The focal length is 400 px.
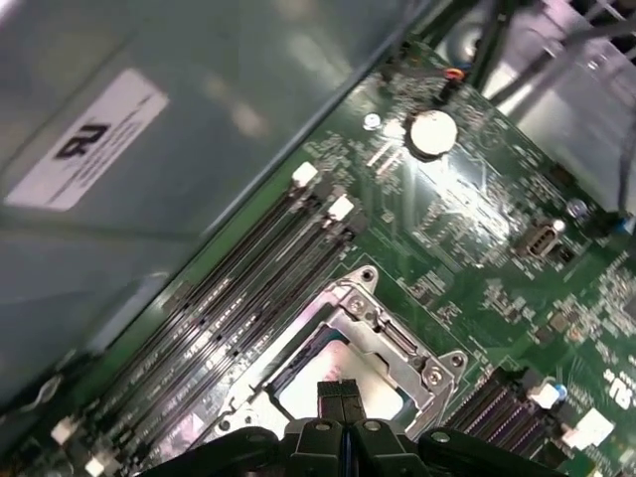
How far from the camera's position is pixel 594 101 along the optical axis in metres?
0.192

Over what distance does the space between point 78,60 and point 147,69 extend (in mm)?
14

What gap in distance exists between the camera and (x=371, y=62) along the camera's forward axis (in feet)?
0.577

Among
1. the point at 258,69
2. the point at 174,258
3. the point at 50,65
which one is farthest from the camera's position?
the point at 174,258

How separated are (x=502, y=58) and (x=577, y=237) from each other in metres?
0.095

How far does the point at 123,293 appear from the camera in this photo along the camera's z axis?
153mm

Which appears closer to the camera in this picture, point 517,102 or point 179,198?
point 179,198

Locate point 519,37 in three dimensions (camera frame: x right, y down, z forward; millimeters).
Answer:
(102, -103, 196)

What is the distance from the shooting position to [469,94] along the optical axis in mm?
179

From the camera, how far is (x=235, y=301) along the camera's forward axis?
177mm

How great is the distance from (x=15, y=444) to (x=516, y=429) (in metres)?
0.225

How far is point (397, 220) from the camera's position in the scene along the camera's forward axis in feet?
0.587

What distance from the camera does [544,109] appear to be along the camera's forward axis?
19.3cm

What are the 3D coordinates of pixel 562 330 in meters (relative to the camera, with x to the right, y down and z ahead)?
(0.112, 0.040, 0.177)

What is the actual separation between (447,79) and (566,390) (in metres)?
0.152

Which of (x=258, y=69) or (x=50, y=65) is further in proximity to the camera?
(x=258, y=69)

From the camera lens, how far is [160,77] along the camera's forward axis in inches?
2.77

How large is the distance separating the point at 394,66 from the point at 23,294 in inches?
6.08

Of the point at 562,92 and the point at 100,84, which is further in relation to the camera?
the point at 562,92

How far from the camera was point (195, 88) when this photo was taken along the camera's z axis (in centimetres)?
8.3

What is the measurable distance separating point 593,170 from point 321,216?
0.449ft

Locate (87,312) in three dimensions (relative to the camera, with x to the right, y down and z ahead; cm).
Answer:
(-8.0, 2.4, 13.7)

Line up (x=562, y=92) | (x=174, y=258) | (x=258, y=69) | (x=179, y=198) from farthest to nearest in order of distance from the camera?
(x=562, y=92) > (x=174, y=258) > (x=179, y=198) > (x=258, y=69)
